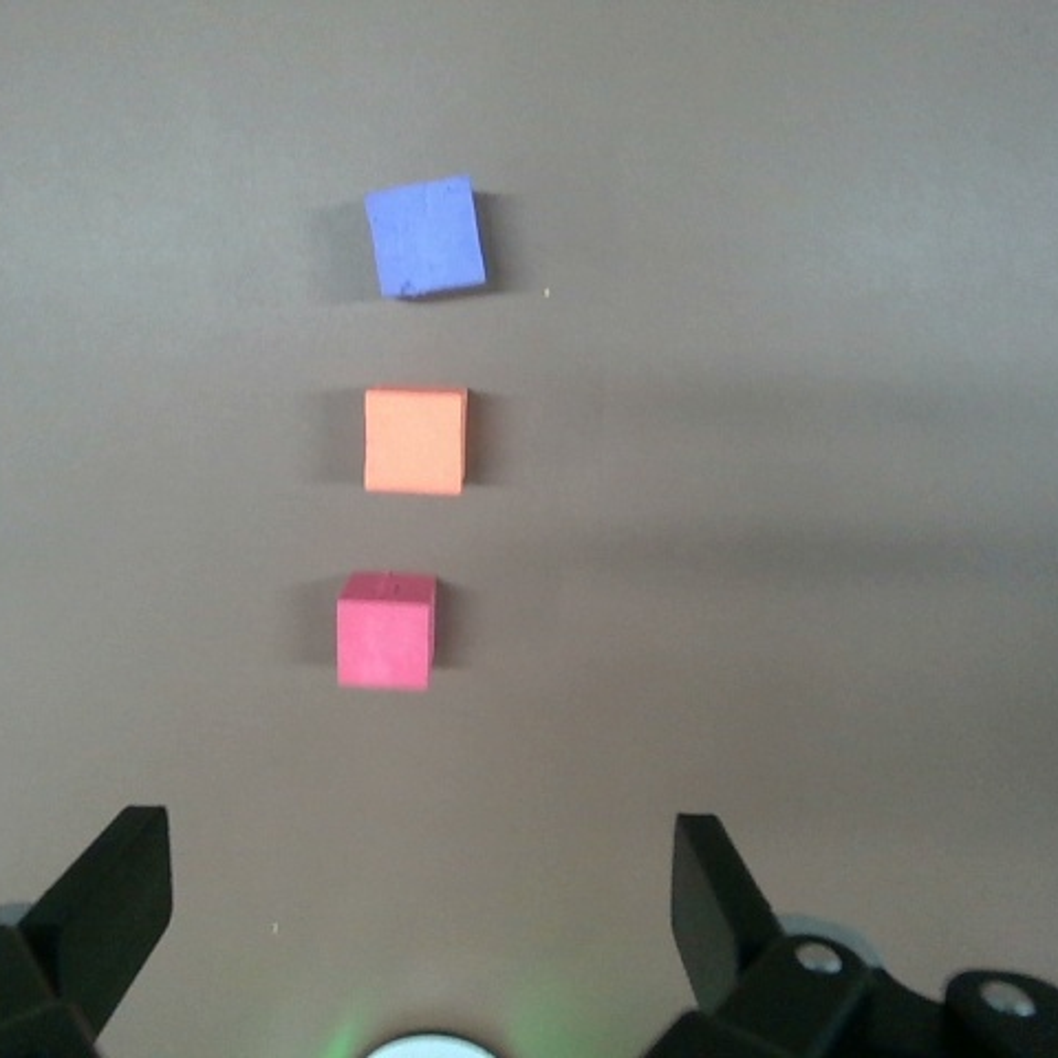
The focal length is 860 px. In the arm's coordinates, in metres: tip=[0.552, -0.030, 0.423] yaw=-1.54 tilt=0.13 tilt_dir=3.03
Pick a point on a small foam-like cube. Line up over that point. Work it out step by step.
Small foam-like cube: pixel (384, 607)
Where the gripper would land: (472, 492)
Error right in the image ≈ -0.057 m
Error up in the image ≈ -0.064 m
Image right, in the arm's axes = (cos(yaw), sin(yaw)) = (cos(-1.54), sin(-1.54)) = (0.031, -1.000)
Image up, in the arm's axes = (-sin(yaw), cos(yaw)) = (1.000, 0.031)
Move = error right × image right + error up × image up = -0.057 × (0.031, -1.000) + (-0.064) × (1.000, 0.031) = (-0.066, 0.055) m
Target = tip + move = (0.552, -0.030) + (-0.066, 0.055) = (0.486, 0.025) m
Length of the move = √((-0.066)² + 0.055²) = 0.086 m
Lined up to begin with (within 0.02 m)? 0.086 ≥ 0.02, so no
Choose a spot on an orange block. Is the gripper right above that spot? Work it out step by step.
Orange block: pixel (413, 424)
Where the gripper would land: (472, 492)
Error right in the image ≈ -0.032 m
Error up in the image ≈ 0.053 m
Image right, in the arm's axes = (cos(yaw), sin(yaw)) = (cos(-1.54), sin(-1.54)) = (0.031, -1.000)
Image up, in the arm's axes = (-sin(yaw), cos(yaw)) = (1.000, 0.031)
Move = error right × image right + error up × image up = -0.032 × (0.031, -1.000) + 0.053 × (1.000, 0.031) = (0.052, 0.034) m
Target = tip + move = (0.552, -0.030) + (0.052, 0.034) = (0.604, 0.004) m
Length of the move = √(0.052² + 0.034²) = 0.062 m
Lined up (within 0.02 m)? 0.062 ≥ 0.02, so no
